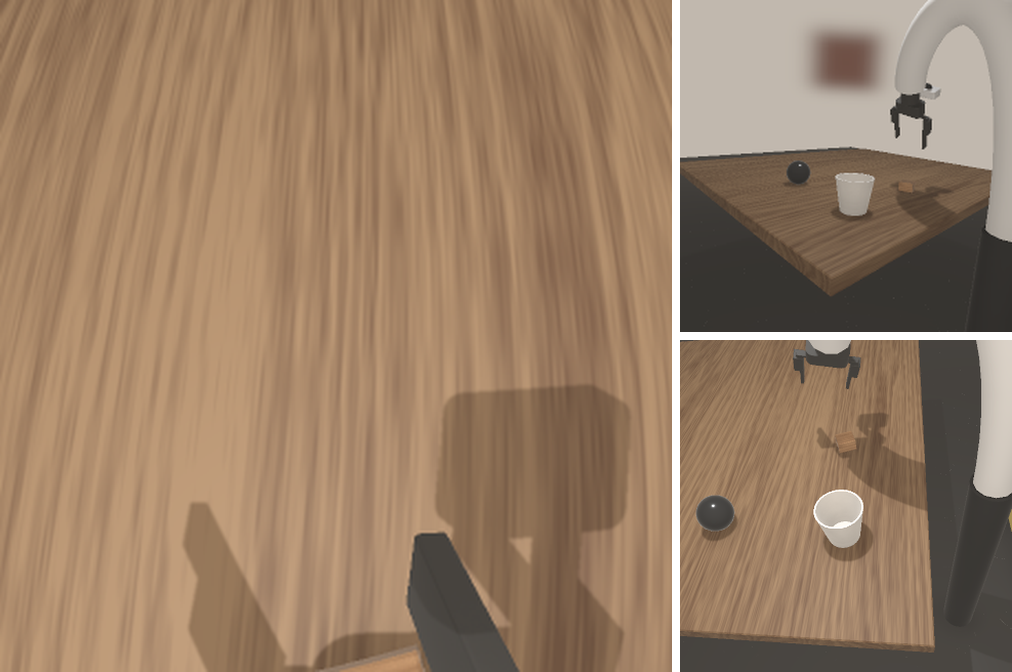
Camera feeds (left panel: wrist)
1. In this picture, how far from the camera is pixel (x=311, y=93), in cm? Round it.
34
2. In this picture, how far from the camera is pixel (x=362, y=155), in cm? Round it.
33
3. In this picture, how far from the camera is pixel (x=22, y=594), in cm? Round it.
27
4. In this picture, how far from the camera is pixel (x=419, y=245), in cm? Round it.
31
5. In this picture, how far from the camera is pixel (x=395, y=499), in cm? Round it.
27
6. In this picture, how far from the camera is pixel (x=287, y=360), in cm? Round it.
30
